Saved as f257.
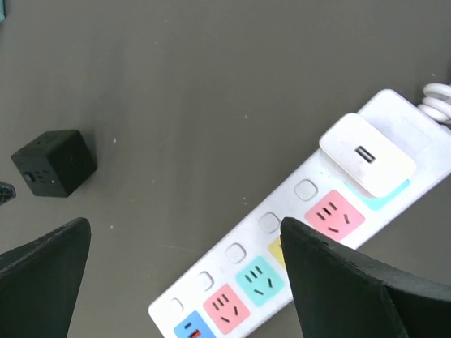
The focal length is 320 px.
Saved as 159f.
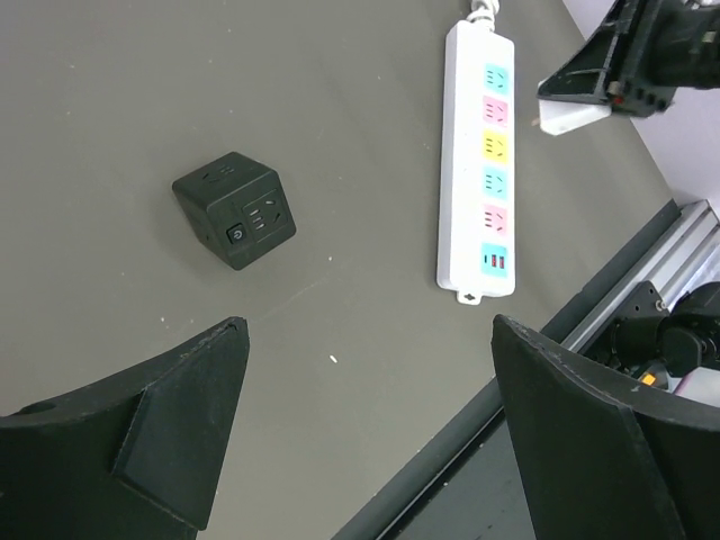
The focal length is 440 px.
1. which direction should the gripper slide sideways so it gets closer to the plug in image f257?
right
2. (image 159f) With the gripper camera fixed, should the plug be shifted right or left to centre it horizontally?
right
